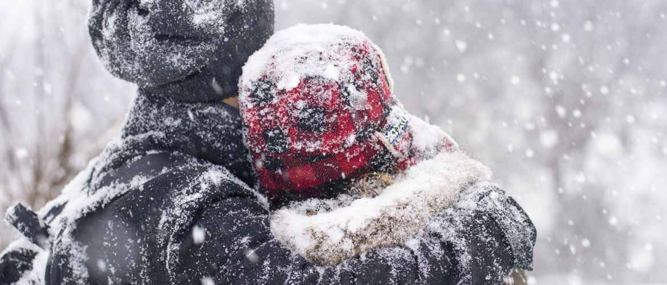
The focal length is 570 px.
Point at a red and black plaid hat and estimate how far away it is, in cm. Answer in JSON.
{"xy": [320, 110], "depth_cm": 76.4}
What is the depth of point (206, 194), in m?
0.738
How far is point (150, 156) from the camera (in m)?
0.832
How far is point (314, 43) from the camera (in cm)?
80.2
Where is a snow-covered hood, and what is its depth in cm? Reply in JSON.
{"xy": [377, 214], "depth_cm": 73.0}
